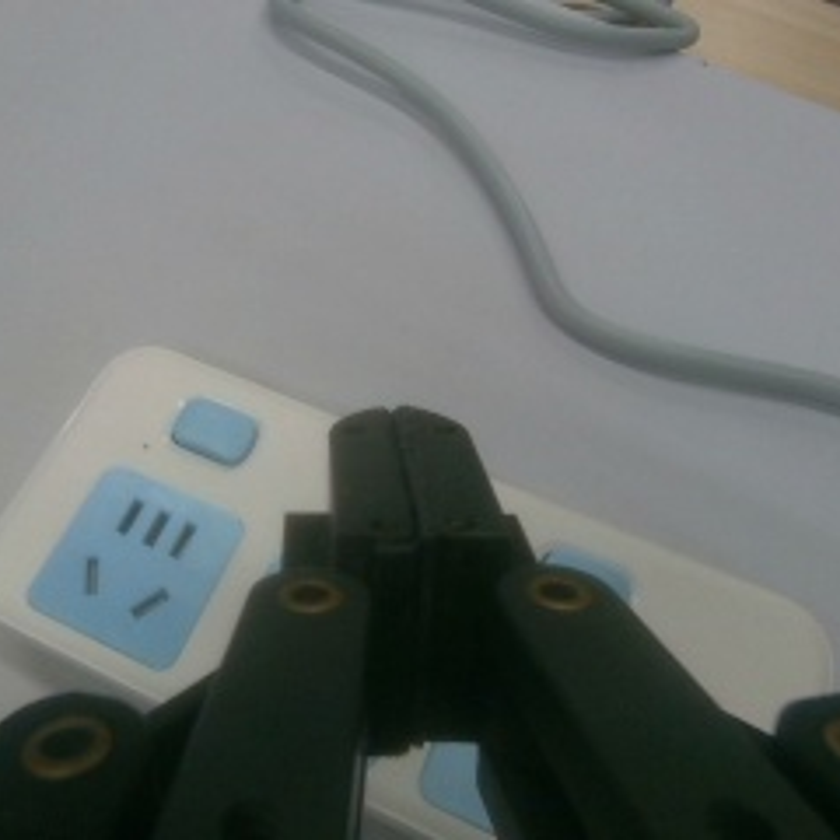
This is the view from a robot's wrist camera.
<question>If you faced the camera, which of your ears, right or left, would be nearer to the power strip?</question>
<answer>right</answer>
<question>With the camera turning leftward, would whatever is at the centre of the current view leave the shot later or earlier than the power strip?</question>
<answer>earlier</answer>
